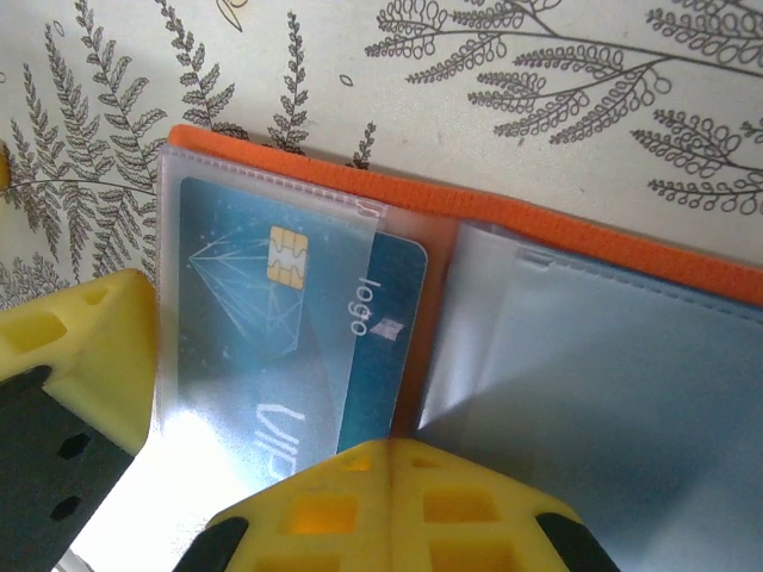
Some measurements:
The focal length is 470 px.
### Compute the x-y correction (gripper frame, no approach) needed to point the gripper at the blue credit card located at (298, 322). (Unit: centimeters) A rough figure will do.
2cm to the left, 3cm up

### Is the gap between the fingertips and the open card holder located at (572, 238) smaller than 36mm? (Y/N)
N

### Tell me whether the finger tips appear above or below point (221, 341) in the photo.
below

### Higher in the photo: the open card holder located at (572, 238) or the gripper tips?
the open card holder located at (572, 238)

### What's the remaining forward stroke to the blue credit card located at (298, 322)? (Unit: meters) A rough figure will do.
0.01m

